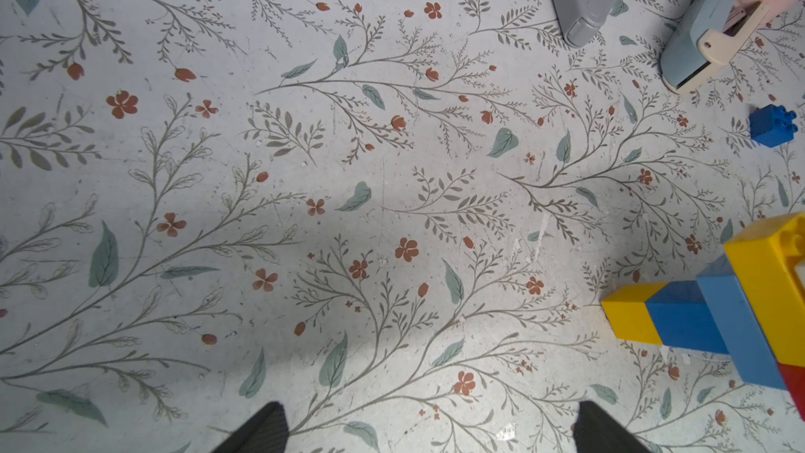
Forward distance along the gripper's pointing direction, fingertips to the blue building block at pixel column 728, row 303?
[A] 224 millimetres
[B] 152 millimetres
[C] 70 millimetres
[D] 103 millimetres
[C]
Which way is the light-blue stapler at pixel column 701, row 49 from the hand, and how far along each of the hand's axes?
[A] 259 millimetres right, 115 millimetres up and 270 millimetres forward
[B] 259 millimetres right, 115 millimetres down and 270 millimetres forward
[C] 259 millimetres left, 115 millimetres up and 270 millimetres forward
[D] 259 millimetres left, 115 millimetres down and 270 millimetres forward
[A]
So is the blue building block at pixel column 728, row 303 left of the fingers, or right of them?
[A] right
[B] left
[A]
